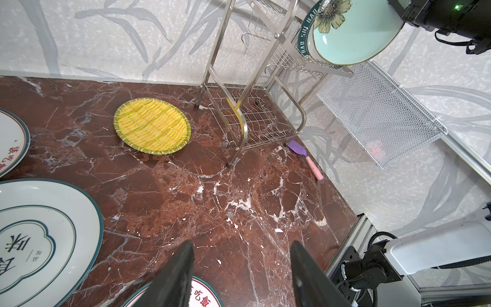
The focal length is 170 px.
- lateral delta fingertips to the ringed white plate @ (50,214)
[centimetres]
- Left 31.4 centimetres
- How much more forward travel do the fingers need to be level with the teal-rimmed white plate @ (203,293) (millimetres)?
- Approx. 111 millimetres
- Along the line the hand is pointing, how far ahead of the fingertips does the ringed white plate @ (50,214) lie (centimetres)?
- Approx. 15.0 centimetres
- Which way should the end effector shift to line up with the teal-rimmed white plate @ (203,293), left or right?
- Left
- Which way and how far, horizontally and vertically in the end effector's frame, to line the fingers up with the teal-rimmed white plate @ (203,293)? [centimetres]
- Left 7.2 centimetres and down 26.4 centimetres
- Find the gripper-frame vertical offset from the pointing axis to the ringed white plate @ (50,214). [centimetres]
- Down 12.2 centimetres
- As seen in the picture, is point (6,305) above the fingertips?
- No
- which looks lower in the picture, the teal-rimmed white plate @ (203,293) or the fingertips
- The teal-rimmed white plate @ (203,293)
